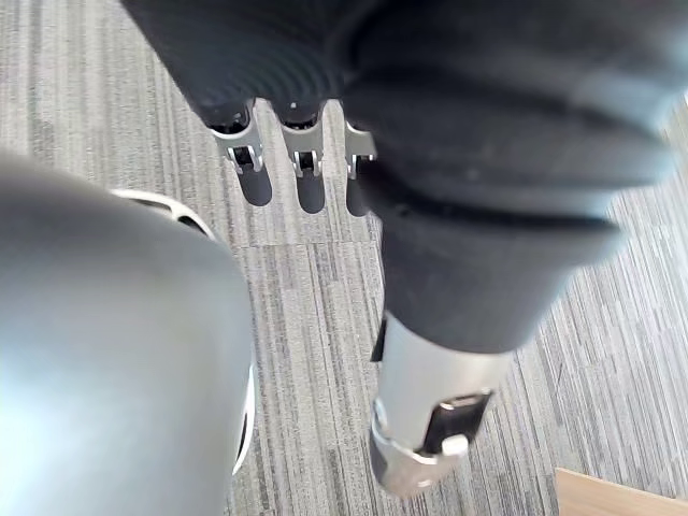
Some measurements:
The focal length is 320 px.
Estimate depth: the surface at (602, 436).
roughly 107.9 cm
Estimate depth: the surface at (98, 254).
roughly 10.7 cm
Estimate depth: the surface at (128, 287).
roughly 11.1 cm
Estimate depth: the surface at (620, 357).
roughly 123.4 cm
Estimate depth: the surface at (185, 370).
roughly 11.1 cm
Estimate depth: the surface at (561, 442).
roughly 96.7 cm
